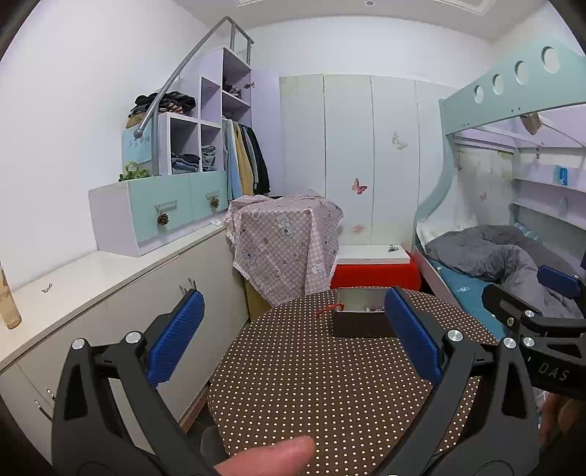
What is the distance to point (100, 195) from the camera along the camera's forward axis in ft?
2.28

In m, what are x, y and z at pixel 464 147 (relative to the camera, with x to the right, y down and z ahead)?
(1.471, -0.682, 1.453)

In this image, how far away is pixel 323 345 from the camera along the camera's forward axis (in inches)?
15.55

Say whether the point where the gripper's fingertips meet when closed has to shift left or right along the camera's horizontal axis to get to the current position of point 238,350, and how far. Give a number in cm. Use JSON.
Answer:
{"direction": "left", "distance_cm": 10.7}

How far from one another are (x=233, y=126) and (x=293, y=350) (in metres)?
1.34

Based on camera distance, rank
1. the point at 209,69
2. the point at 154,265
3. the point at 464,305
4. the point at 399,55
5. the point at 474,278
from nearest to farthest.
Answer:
the point at 154,265 → the point at 464,305 → the point at 474,278 → the point at 209,69 → the point at 399,55

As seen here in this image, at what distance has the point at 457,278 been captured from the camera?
1.04 metres

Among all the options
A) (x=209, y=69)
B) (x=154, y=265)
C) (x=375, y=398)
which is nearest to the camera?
(x=375, y=398)

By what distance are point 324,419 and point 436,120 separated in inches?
80.57

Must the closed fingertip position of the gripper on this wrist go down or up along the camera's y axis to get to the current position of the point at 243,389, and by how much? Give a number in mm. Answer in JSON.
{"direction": "down", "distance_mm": 228}

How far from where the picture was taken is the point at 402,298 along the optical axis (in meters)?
0.09

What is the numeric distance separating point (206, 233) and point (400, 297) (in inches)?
40.22

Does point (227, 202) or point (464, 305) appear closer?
point (464, 305)

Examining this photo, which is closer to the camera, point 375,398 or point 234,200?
point 375,398

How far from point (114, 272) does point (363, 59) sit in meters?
2.16

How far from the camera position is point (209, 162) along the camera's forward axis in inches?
48.83

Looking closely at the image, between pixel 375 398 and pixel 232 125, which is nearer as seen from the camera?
pixel 375 398

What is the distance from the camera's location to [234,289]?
4.077ft

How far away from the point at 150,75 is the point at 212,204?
97.7cm

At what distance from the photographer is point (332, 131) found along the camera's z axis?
5.524 ft

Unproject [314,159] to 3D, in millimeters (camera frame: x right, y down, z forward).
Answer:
(162, -540, 1769)

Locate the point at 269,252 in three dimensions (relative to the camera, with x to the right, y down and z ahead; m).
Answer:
(-0.133, 0.139, 1.223)

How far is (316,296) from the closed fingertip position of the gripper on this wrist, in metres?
0.47

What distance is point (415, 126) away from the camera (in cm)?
152.8

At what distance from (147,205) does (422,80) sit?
7.006ft

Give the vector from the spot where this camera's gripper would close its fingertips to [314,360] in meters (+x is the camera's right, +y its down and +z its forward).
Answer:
(0.036, 0.206, 0.225)

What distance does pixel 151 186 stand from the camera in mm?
753
